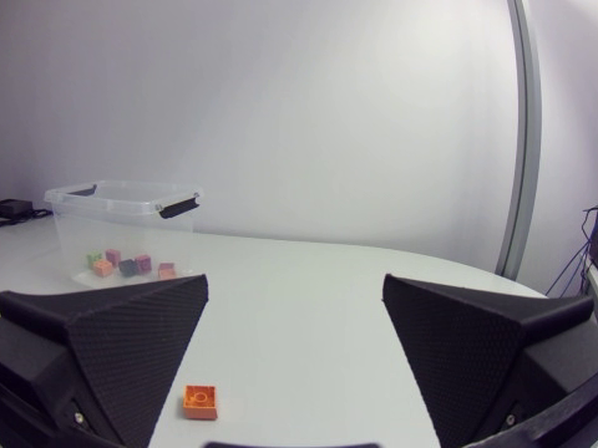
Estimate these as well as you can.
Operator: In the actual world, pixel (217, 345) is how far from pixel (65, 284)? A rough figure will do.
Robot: ~14 inches
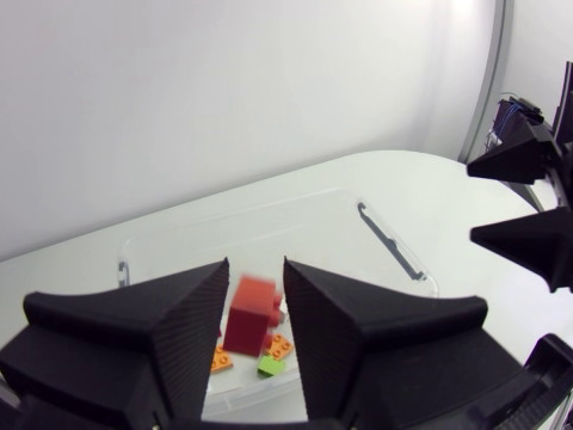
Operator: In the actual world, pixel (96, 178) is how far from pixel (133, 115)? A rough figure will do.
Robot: ~6 inches
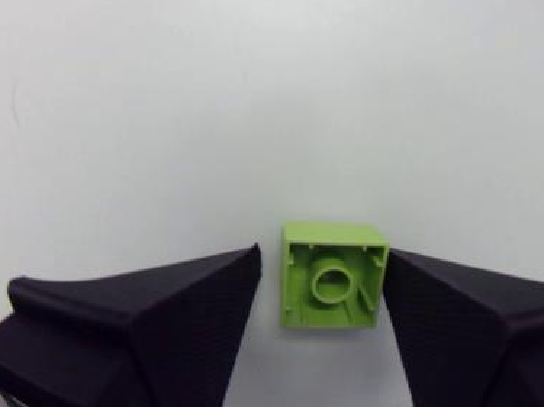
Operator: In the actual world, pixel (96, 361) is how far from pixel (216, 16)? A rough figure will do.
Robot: ~4 inches
